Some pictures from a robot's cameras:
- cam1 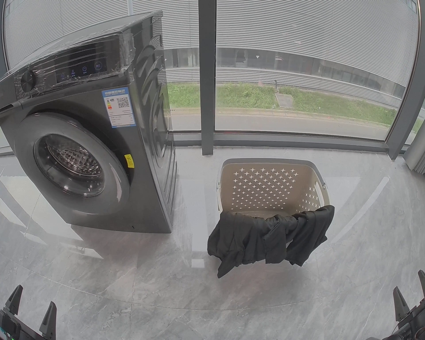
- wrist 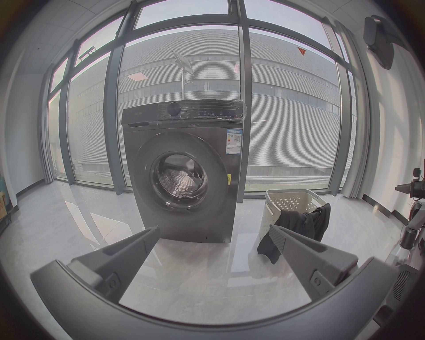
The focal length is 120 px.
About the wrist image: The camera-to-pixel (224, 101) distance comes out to 0.434 metres.
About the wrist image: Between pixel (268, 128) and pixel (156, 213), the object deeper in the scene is pixel (268, 128).
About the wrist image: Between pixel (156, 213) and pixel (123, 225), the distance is 0.490 metres.
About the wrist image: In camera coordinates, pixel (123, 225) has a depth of 0.760 metres.
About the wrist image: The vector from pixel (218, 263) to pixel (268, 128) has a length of 1.235 metres.
